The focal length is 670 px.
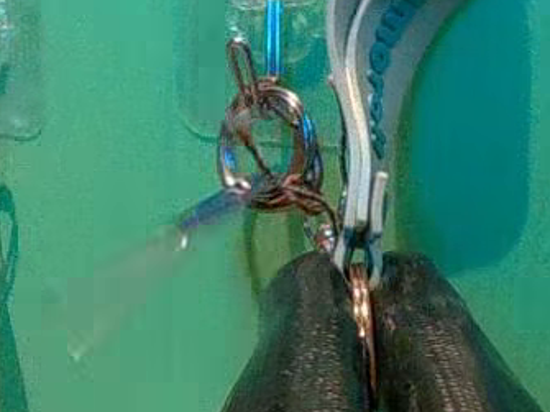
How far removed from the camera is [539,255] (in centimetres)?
9.9

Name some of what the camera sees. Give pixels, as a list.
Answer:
- clear adhesive hook (271, 13)

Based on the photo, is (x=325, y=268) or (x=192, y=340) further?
(x=192, y=340)

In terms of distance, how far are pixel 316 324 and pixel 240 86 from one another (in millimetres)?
62

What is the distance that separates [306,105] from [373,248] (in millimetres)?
35

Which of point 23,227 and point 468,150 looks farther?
point 23,227

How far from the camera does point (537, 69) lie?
0.097 meters

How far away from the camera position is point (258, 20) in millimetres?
126

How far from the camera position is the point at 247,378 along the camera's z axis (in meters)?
0.073

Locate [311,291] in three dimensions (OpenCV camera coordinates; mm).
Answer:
(5, 11, 85)

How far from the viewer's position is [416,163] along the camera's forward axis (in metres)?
0.109

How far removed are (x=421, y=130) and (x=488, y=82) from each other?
0.51 inches

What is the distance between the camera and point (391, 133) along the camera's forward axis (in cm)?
10.5

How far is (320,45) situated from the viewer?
0.118m

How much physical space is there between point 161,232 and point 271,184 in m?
0.037

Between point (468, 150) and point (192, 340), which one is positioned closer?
point (468, 150)

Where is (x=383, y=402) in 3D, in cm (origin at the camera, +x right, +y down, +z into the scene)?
(1.2, 2.3, 7.5)

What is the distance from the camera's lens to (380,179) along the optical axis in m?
0.096
